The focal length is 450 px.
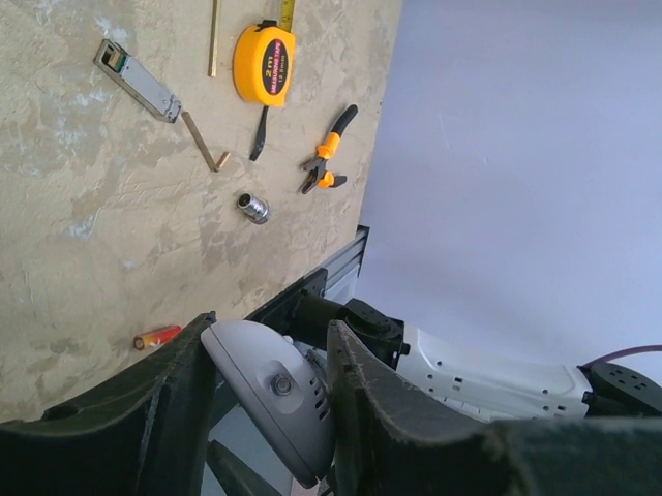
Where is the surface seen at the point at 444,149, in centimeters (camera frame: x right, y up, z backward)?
(18.3, 16.1, -74.1)

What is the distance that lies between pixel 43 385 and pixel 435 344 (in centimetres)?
39.6

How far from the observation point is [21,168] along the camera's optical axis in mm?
190

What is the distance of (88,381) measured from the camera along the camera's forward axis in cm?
26.5

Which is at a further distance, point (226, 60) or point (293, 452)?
point (226, 60)

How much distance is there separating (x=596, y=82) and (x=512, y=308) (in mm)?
362

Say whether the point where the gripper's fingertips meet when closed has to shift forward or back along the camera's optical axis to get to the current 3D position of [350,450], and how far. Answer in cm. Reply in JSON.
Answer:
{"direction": "back", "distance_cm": 4.6}

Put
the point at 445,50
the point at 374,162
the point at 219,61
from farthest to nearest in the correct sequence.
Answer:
the point at 374,162, the point at 445,50, the point at 219,61

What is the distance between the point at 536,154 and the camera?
69.6 centimetres

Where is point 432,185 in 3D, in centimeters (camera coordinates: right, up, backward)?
(17.0, 10.5, -76.2)

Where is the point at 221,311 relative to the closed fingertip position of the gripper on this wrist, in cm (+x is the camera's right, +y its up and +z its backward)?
(-8.1, -3.3, -25.5)

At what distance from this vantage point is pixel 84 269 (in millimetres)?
239

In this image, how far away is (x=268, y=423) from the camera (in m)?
0.107

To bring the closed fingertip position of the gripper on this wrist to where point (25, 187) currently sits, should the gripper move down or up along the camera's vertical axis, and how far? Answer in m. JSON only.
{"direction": "up", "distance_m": 0.054}

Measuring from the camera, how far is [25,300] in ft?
0.688

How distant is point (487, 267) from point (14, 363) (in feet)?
2.287

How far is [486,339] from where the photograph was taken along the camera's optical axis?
2.623 feet

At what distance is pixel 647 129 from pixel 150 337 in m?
0.691

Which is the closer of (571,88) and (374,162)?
(571,88)

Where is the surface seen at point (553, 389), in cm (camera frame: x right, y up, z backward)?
(22.6, -14.4, -46.7)

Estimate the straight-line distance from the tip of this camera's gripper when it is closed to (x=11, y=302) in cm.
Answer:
14.7

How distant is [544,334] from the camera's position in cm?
76.2

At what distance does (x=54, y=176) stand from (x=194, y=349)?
0.152 m

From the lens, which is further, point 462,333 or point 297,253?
point 462,333

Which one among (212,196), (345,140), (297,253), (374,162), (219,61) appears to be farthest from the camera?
(374,162)

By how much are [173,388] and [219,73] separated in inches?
10.65

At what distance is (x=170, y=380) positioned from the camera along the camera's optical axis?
0.290ft
